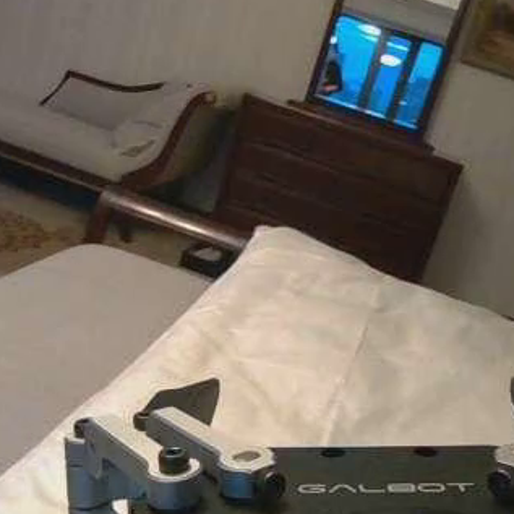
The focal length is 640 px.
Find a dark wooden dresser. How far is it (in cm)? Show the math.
Pixel: (313, 171)
Edge pixels: (230, 153), (441, 217)
Size in the image = √((441 - 230)² + (217 - 153)²) = 220 px
Real size ≈ 111.9 cm
Depth = focal length · real size / size in the image = 640 · 111.9 / 220 = 325.5 cm
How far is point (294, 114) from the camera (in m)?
3.188
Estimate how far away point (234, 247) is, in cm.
184.2
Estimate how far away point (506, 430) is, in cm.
108.2
